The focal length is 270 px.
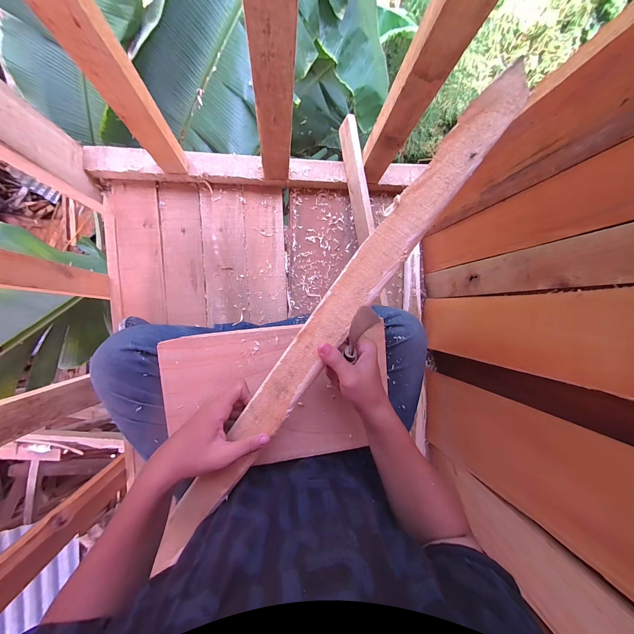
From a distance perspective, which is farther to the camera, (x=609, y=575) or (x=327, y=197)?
(x=327, y=197)

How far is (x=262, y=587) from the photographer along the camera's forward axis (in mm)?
214

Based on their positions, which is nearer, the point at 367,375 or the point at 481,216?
the point at 367,375

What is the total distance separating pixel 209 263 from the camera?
593 mm

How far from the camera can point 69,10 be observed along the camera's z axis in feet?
0.835

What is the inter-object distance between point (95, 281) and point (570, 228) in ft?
2.523

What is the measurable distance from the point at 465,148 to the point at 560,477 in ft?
1.412

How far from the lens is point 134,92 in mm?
347

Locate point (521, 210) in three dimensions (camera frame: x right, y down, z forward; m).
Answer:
(0.294, -0.152, 0.382)

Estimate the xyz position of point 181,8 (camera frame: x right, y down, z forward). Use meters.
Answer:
(-0.449, -1.023, 0.884)

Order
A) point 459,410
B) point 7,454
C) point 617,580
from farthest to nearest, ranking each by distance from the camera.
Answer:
point 7,454 > point 459,410 > point 617,580

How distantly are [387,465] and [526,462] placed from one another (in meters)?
0.233

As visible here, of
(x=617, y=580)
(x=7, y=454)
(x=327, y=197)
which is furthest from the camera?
(x=7, y=454)

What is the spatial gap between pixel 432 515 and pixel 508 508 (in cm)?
22.3

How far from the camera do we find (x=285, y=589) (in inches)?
8.34

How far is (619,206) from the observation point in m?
0.275

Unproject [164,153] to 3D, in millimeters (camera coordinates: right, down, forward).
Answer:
(-270, -289, 472)

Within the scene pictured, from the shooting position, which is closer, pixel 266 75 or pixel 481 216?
pixel 266 75

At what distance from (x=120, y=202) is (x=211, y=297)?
0.269 meters

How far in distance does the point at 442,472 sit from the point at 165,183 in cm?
89.4

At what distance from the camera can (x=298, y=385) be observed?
0.320 m

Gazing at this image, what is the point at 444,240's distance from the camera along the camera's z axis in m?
0.566

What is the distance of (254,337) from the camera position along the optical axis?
378mm
